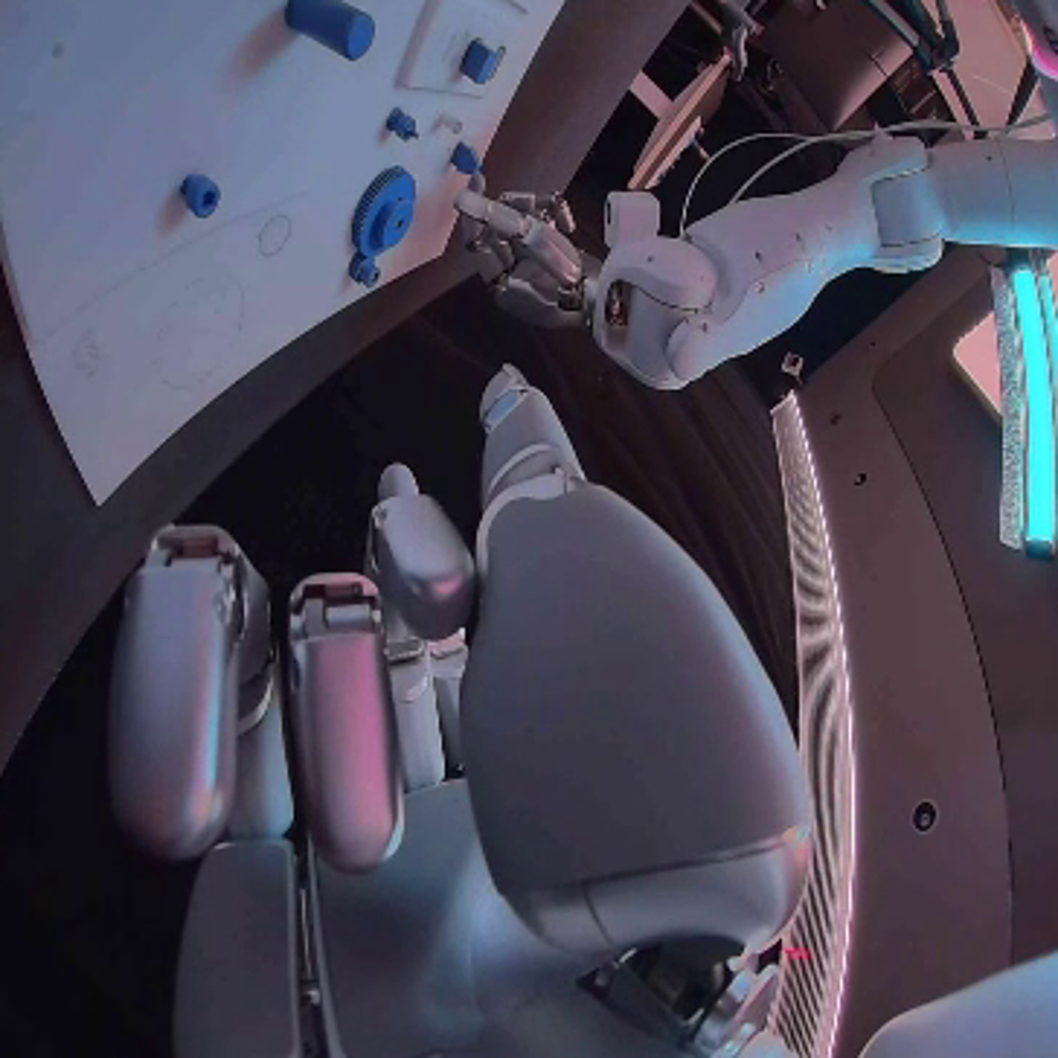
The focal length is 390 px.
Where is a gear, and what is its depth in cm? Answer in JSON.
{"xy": [382, 213], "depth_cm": 23.7}
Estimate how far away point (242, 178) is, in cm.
12.9
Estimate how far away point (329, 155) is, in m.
0.17
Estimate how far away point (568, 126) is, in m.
0.43
